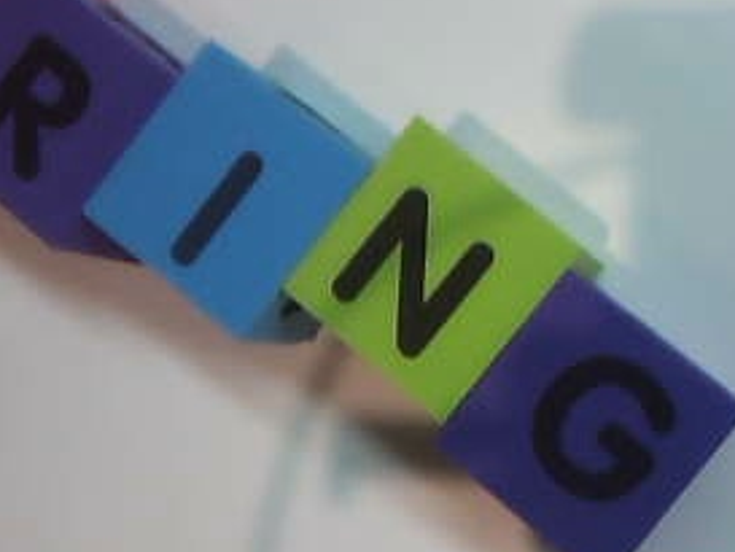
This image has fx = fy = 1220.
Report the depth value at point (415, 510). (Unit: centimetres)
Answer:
The camera is 32.3 cm from point (415, 510).
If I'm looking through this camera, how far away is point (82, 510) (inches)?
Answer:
About 13.8 in.
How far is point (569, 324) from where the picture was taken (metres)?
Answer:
About 0.264 m.
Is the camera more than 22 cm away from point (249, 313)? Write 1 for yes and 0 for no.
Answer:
1
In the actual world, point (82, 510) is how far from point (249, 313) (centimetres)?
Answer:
Around 10.0 cm.
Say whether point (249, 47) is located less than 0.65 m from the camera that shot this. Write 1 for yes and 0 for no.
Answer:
1
